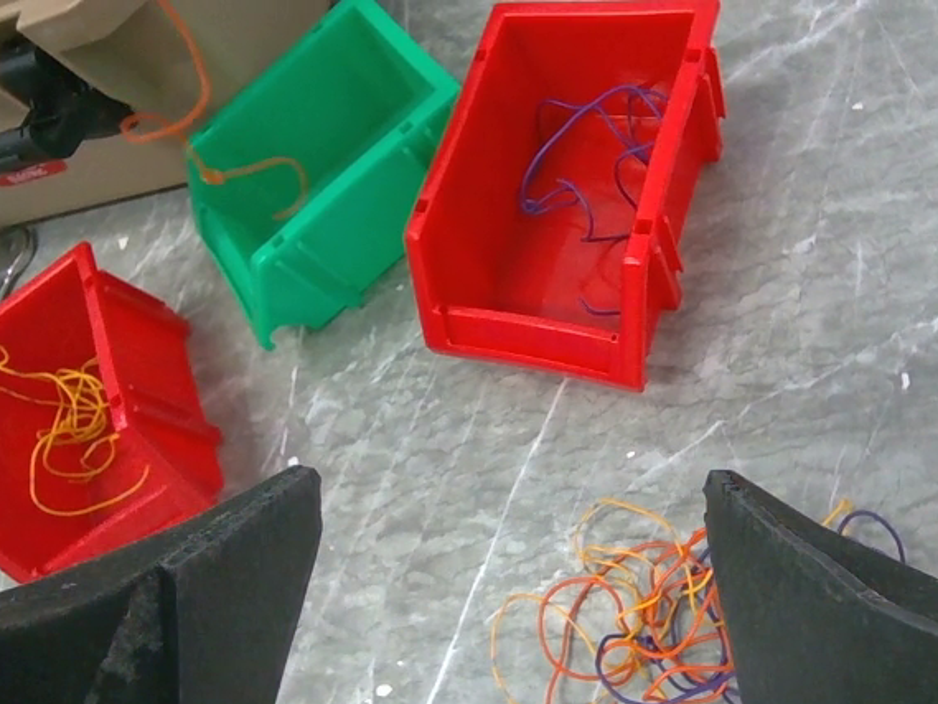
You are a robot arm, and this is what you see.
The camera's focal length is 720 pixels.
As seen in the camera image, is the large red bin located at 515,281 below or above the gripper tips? above
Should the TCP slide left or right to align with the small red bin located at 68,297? left
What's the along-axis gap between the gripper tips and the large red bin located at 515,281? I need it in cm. 22.8 centimeters
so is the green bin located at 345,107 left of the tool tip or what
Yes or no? yes
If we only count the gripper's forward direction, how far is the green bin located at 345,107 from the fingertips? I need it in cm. 34.9 centimeters
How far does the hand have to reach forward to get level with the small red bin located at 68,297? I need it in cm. 25.2 centimeters
